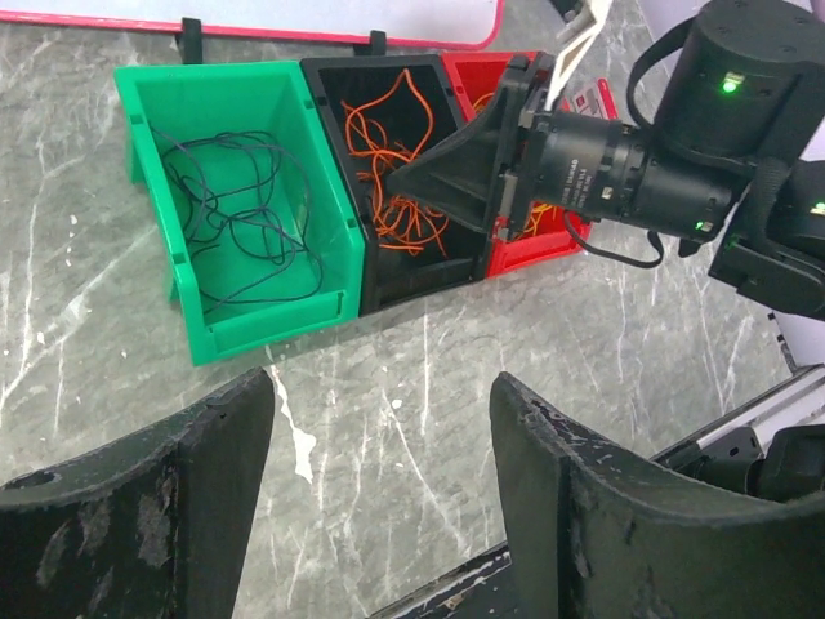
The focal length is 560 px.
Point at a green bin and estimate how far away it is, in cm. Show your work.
Location: (190, 102)
Endpoints: (198, 64), (290, 337)
Span in the image = √((290 - 198)² + (337 - 64)²) = 288 px
Real span ≈ 18.4 cm
Distance from the camera = focal length × real span / span in the image = 560 × 18.4 / 288 = 35.8 cm
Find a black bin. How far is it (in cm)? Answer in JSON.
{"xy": [402, 276], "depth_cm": 41.5}
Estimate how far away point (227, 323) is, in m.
0.35
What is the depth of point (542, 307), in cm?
52.6
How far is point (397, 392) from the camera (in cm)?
44.2
